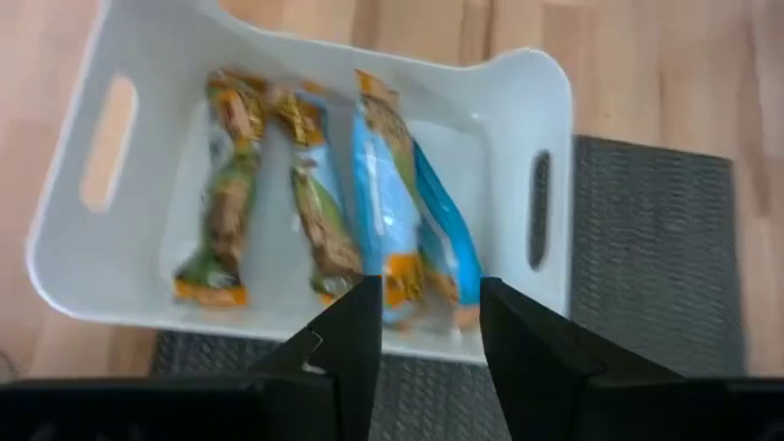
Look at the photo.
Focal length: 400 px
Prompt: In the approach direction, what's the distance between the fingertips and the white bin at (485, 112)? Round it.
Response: About 5 inches along the axis.

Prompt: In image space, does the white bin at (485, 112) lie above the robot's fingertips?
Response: Yes.

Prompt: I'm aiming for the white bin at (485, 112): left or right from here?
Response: Going by the photo, right.

